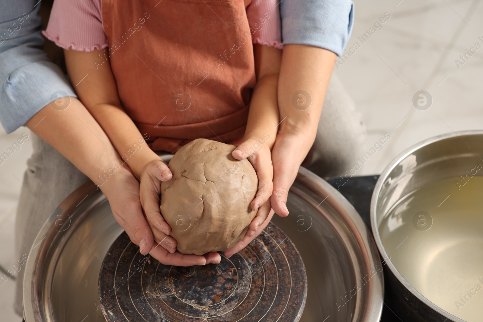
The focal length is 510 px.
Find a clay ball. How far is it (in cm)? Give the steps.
Pixel: (208, 197)
Endpoints: (203, 253), (213, 141)
Size in the image = √((213 − 203)² + (253 − 141)²) = 112 px
Actual size ≈ 15.0 cm
Depth = focal length × actual size / size in the image = 510 × 15.0 / 112 = 68.3 cm
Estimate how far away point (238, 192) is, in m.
0.68
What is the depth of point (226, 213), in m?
0.67
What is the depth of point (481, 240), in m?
0.78
